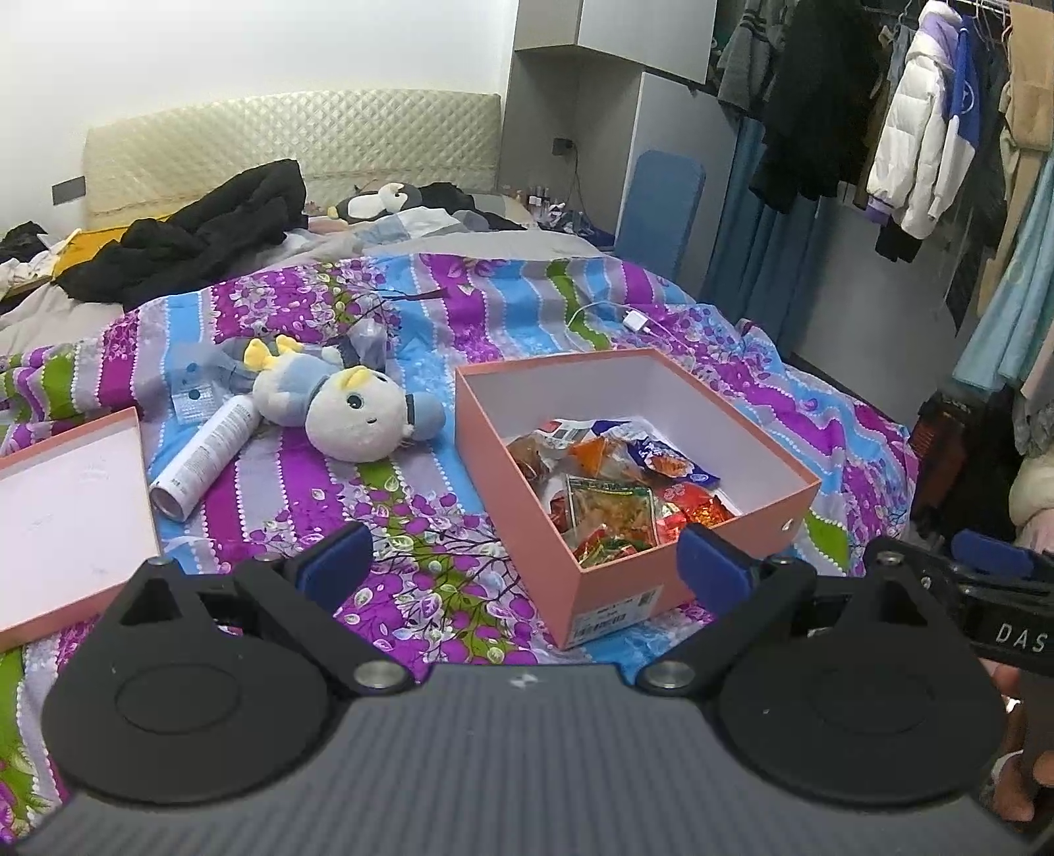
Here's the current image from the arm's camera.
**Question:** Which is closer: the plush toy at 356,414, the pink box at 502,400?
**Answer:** The plush toy.

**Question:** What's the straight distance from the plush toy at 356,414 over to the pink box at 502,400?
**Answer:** About 7.7 in.

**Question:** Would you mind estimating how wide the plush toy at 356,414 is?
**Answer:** About 4.3 in.

